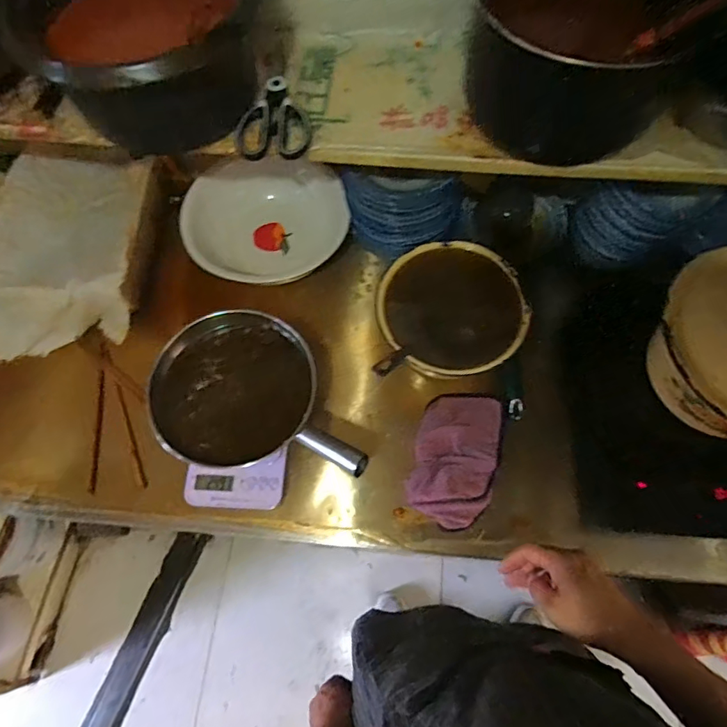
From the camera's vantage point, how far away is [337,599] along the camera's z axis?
1.39 metres

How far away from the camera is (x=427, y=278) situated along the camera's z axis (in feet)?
2.76

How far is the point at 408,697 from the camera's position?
43.8cm

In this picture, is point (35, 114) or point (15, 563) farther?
point (15, 563)

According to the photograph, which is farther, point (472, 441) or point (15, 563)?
point (15, 563)

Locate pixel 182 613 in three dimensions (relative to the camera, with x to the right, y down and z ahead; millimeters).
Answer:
(-498, 688, 1330)

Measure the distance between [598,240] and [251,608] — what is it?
1.29 m

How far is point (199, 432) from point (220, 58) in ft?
1.50

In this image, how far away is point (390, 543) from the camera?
0.66 m

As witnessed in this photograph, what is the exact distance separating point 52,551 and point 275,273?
987 mm

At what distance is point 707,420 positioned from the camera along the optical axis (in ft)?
1.88

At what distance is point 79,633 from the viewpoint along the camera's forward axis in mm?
1314

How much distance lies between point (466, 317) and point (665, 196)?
327 mm

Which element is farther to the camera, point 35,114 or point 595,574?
point 35,114

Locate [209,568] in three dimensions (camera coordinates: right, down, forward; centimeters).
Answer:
(-43.9, 58.4, 137.7)

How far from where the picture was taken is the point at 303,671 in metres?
1.33

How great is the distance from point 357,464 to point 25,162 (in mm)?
778

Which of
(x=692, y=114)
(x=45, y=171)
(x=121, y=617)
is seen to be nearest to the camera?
(x=692, y=114)

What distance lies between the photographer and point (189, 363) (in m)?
0.65

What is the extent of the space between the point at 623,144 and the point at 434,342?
42.2cm

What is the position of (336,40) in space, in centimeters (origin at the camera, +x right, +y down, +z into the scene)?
(-3.4, -41.8, 62.6)

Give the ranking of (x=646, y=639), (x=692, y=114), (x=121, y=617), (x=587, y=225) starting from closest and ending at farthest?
(x=646, y=639) < (x=692, y=114) < (x=587, y=225) < (x=121, y=617)

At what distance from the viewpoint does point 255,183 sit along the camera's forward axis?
30.81 inches
